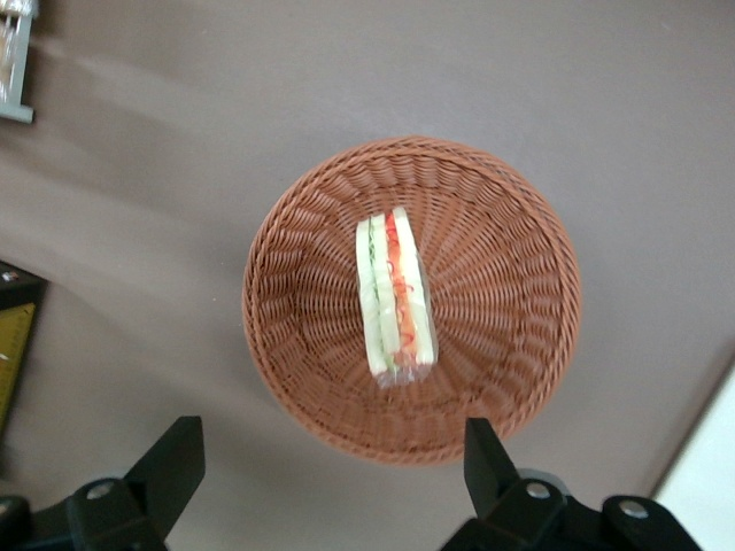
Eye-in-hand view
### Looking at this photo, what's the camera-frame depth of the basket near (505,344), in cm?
About 42.9 cm.

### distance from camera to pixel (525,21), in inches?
15.5 in from the camera.

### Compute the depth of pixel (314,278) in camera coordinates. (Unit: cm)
43.6 cm, roughly.

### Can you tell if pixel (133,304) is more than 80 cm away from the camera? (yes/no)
No

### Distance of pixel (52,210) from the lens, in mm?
452 mm.

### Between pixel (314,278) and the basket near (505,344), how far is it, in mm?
I get 197 mm.

